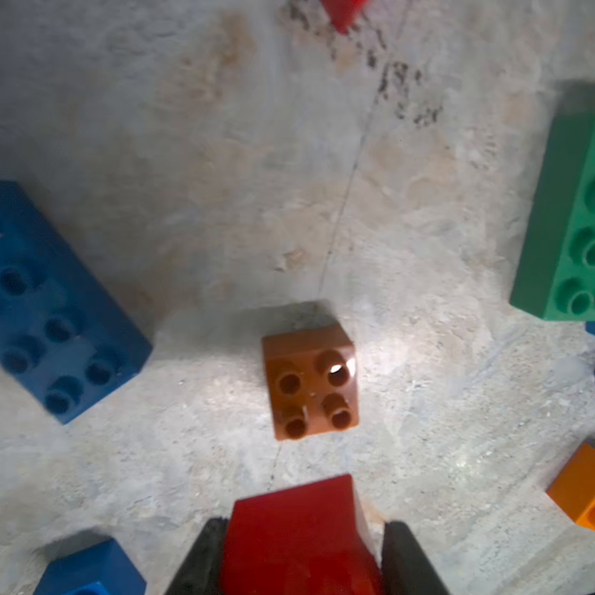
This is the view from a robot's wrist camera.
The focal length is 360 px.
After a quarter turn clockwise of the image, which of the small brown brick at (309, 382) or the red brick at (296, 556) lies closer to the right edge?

the small brown brick

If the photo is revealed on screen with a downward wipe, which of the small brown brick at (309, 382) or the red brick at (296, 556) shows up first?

the small brown brick

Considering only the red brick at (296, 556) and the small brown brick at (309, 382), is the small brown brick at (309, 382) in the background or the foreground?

the background

